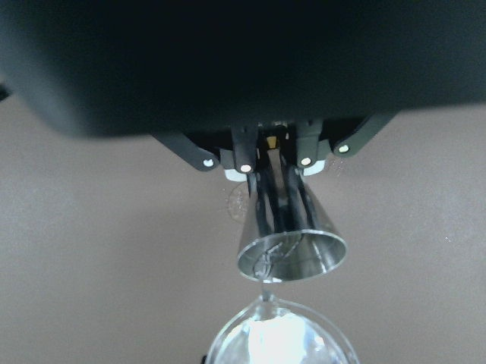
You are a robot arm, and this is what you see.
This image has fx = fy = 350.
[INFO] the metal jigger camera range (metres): 0.153
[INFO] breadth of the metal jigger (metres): 0.042
